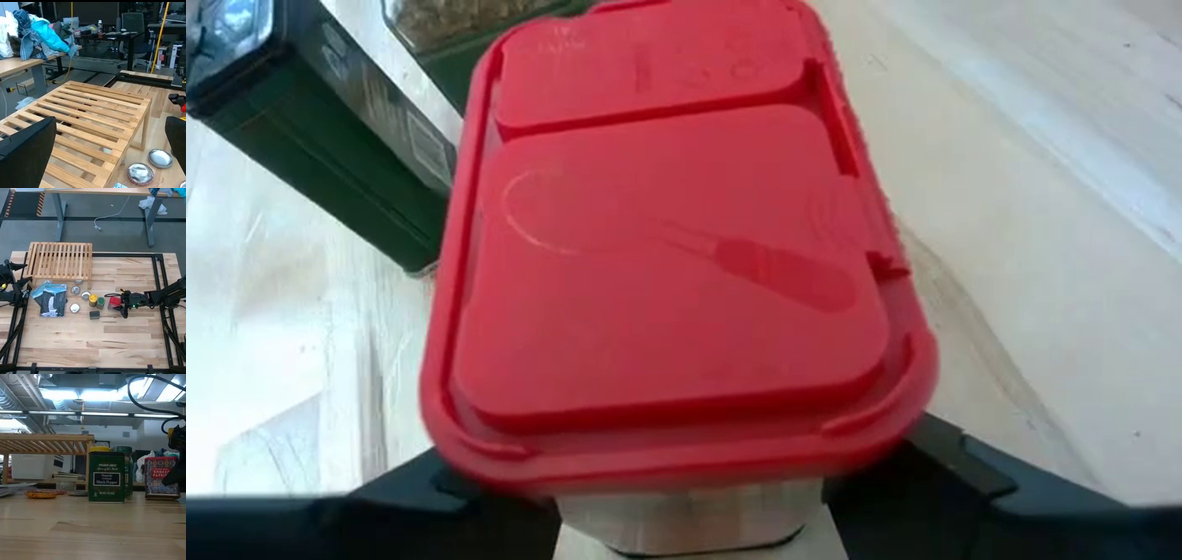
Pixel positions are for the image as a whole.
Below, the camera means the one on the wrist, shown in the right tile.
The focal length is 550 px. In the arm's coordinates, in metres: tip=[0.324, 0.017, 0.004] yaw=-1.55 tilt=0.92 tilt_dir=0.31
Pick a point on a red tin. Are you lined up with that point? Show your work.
Red tin: at (679, 252)
Spot straight below the gripper: (695, 393)
Offset right in the picture ≈ 0.014 m (measured in the arm's xy plane; from this camera angle, the point appears left of the landing spot)
Offset up in the picture ≈ -0.003 m
Picture right, in the arm's axes = (cos(yaw), sin(yaw)) = (cos(-1.55), sin(-1.55)) = (0.021, -1.000)
Picture up, in the arm's axes = (-sin(yaw), cos(yaw)) = (1.000, 0.021)
Move = offset right × picture right + offset up × picture up = 0.014 × (0.021, -1.000) + (-0.003) × (1.000, 0.021) = (-0.003, -0.014) m
New position = tip + move = (0.324, 0.017) + (-0.003, -0.014) = (0.321, 0.003) m
Distance to move = √((-0.003)² + (-0.014)²) = 0.014 m
Lined up (within 0.02 m)? 0.014 < 0.02, so yes
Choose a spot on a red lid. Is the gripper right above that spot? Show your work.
Red lid: at (679, 320)
Spot straight below the gripper: (695, 393)
Offset right in the picture ≈ 0.014 m (measured in the arm's xy plane; from this camera angle, the point appears left of the landing spot)
Offset up in the picture ≈ -0.011 m (measured in the arm's xy plane; from this camera angle, the point appears above the landing spot)
Picture right, in the arm's axes = (cos(yaw), sin(yaw)) = (cos(-1.55), sin(-1.55)) = (0.021, -1.000)
Picture up, in the arm's axes = (-sin(yaw), cos(yaw)) = (1.000, 0.021)
Move = offset right × picture right + offset up × picture up = 0.014 × (0.021, -1.000) + (-0.011) × (1.000, 0.021) = (-0.011, -0.014) m
New position = tip + move = (0.324, 0.017) + (-0.011, -0.014) = (0.313, 0.003) m
Distance to move = √((-0.011)² + (-0.014)²) = 0.018 m
Lined up (within 0.02 m)? 0.018 < 0.02, so yes
